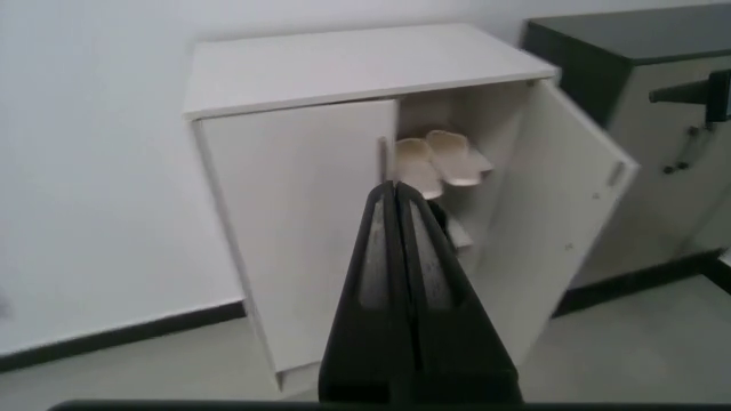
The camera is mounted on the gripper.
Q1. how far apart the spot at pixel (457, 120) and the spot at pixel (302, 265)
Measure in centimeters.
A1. The distance is about 48.7 cm.

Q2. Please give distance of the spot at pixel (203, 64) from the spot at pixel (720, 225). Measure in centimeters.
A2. About 137.1 cm.

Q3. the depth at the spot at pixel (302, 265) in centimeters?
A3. 62.3 cm, roughly.

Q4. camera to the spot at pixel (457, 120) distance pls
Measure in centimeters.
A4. Approximately 84.6 cm.

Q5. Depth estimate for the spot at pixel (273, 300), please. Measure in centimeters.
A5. Somewhere near 65.6 cm.

